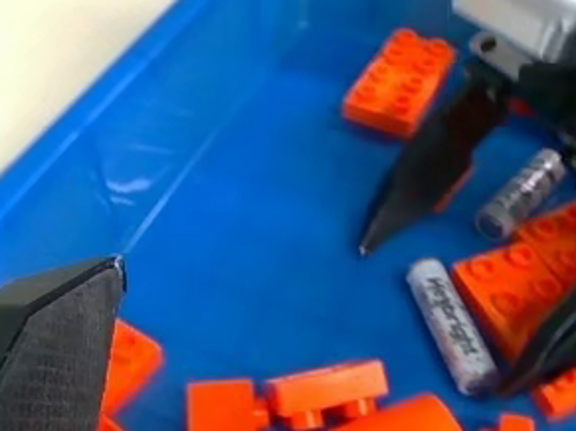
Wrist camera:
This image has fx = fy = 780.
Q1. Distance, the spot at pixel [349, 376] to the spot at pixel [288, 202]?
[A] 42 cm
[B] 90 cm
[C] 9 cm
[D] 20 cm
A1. C

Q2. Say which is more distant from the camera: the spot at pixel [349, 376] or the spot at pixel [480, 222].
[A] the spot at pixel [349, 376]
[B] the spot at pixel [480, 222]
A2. B

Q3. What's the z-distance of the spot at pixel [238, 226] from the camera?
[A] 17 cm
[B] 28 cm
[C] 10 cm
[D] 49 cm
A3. B

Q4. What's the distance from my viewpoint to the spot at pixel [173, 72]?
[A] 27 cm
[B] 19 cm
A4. A

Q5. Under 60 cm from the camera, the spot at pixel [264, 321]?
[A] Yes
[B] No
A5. A

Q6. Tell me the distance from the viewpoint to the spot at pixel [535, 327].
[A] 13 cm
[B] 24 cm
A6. B

